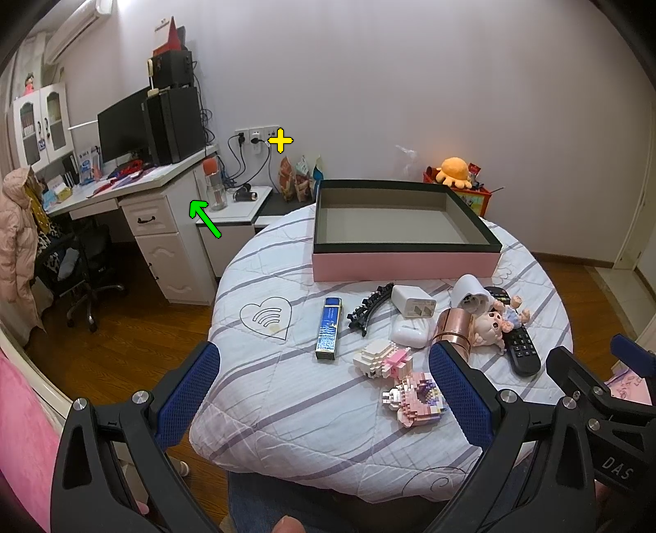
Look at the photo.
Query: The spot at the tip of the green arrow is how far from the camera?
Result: 107.4cm
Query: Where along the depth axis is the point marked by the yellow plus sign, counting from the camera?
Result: 120.4cm
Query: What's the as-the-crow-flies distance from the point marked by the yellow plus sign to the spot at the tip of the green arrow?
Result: 55.4cm
